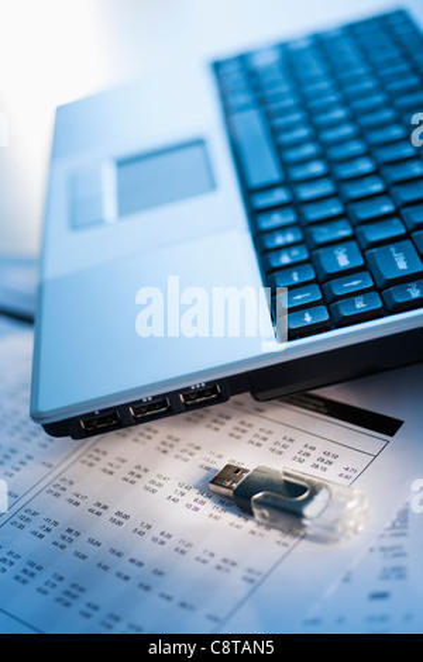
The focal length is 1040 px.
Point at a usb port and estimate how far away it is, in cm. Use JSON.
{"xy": [200, 396], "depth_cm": 37.5}
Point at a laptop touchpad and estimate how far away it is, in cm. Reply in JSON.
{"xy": [140, 183], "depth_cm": 45.8}
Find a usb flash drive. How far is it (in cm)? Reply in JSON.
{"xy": [293, 502], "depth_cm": 35.0}
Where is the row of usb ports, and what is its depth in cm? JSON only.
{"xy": [151, 409], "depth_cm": 37.6}
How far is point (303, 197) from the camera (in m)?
0.419
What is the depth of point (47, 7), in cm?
53.3
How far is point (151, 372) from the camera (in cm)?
36.3
